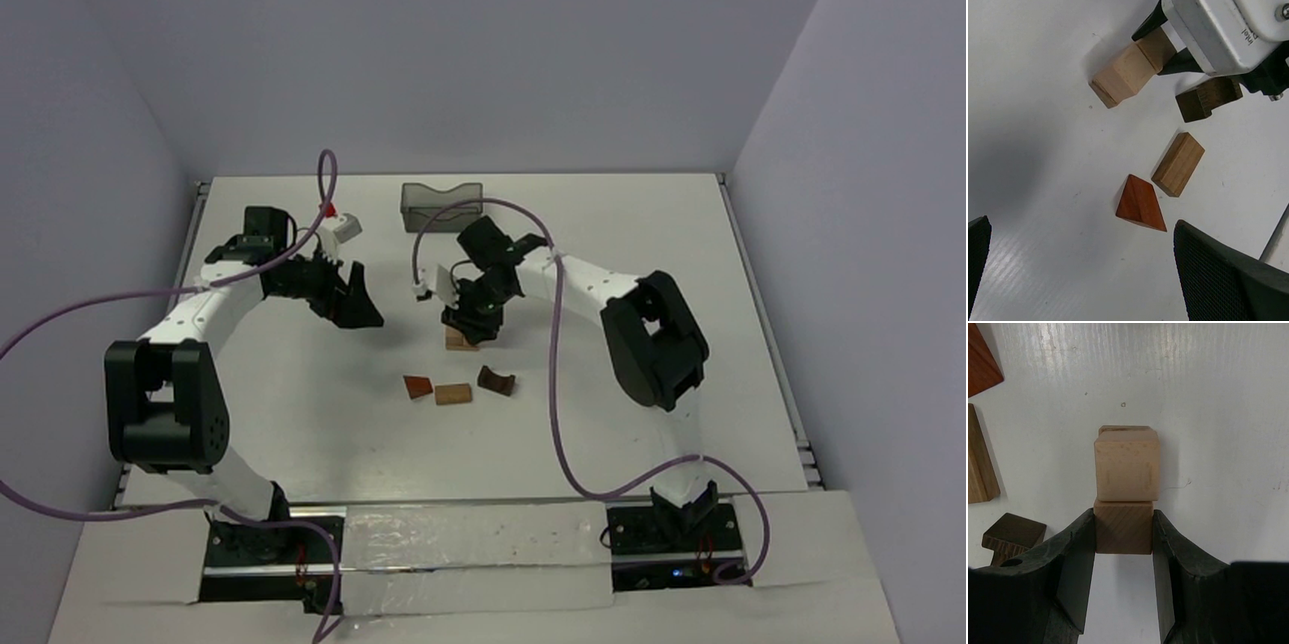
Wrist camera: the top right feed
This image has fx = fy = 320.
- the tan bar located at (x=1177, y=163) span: 0.060 m
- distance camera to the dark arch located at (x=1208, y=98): 0.323 m
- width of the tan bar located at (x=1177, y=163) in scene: 0.032 m
